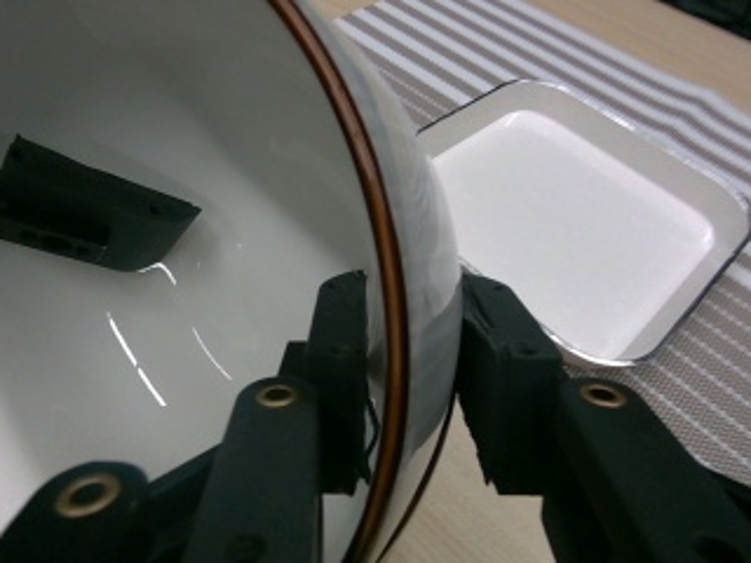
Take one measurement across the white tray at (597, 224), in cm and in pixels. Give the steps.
True size ≈ 15.3 cm
Edge pixels: (463, 111), (689, 309)
Size in pixels = sqrt((689 - 463)^2 + (309 - 111)^2) = 300 px
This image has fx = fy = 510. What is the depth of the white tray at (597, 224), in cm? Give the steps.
Distance from the camera = focal length * true size / size in pixels = 510 * 15.3 / 300 = 26.0 cm
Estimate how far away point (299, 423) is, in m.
0.062
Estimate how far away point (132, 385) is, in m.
0.162
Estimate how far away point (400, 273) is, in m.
0.071
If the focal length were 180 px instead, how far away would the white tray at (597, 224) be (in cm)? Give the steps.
Distance from the camera = focal length * true size / size in pixels = 180 * 15.3 / 300 = 9.2 cm
